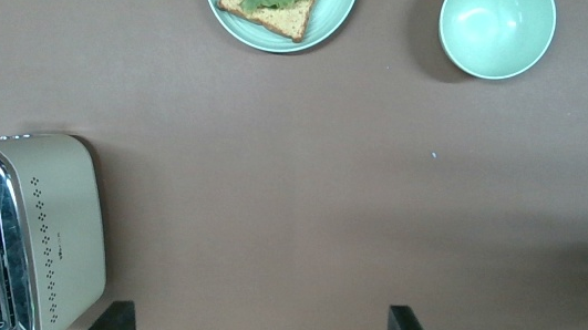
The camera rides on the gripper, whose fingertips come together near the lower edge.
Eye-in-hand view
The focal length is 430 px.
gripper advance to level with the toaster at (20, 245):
0.274 meters
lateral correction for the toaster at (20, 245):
Left: 0.269 meters
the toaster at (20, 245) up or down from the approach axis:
Down
